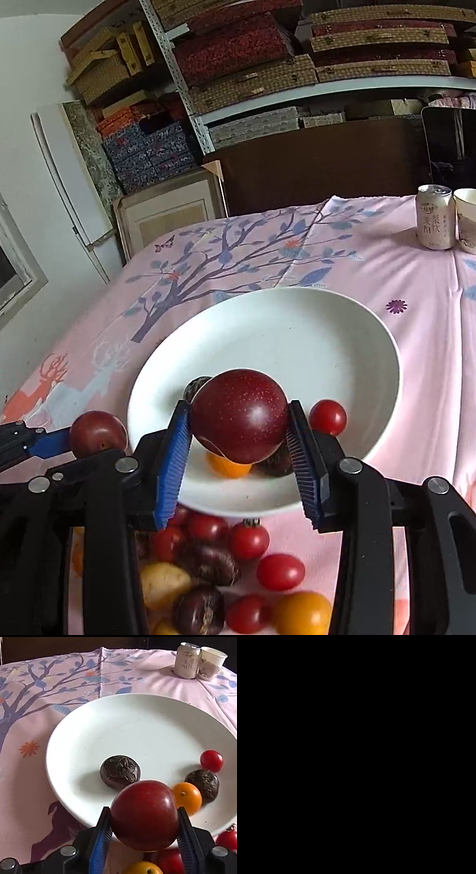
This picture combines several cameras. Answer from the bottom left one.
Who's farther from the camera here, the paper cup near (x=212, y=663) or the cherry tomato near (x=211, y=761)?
the paper cup
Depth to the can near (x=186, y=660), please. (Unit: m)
around 0.471 meters
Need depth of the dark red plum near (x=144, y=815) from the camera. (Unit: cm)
around 9.9 centimeters
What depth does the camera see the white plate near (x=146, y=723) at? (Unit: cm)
around 32.3 centimeters
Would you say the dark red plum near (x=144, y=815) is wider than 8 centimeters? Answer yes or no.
no
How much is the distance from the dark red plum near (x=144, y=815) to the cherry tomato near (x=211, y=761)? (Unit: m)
around 0.179 meters
